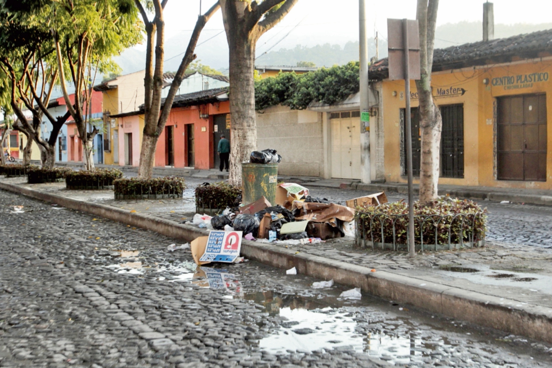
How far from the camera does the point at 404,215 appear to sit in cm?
634

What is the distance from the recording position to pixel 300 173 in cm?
2353

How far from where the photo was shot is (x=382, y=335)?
4086mm

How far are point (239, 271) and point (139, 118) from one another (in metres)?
33.9

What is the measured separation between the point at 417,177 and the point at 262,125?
923 cm

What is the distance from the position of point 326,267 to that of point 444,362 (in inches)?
93.4

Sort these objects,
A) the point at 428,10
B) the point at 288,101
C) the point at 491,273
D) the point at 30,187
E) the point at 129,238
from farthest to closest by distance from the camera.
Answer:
the point at 288,101 > the point at 30,187 > the point at 129,238 > the point at 428,10 > the point at 491,273

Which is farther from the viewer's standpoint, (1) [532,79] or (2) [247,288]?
(1) [532,79]

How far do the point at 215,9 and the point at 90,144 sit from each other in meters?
7.81

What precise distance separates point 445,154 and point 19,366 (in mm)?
15613

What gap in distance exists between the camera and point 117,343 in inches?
154

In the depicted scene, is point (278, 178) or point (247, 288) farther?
point (278, 178)

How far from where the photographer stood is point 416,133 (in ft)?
60.6

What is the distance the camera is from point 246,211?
27.4 feet

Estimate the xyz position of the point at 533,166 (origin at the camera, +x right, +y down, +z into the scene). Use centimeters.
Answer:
(669, -45, 1537)

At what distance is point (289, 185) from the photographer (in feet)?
29.5

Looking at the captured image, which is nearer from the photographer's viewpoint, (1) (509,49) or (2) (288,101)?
(1) (509,49)

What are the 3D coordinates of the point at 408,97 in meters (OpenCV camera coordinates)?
(1.35, -0.89, 6.06)

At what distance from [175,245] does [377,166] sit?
12.6 metres

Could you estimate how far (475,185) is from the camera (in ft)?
54.4

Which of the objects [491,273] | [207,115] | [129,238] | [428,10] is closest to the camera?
[491,273]

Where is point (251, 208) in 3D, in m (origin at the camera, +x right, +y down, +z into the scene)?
(-0.35, 0.34, 8.31)

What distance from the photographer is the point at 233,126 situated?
33.9ft
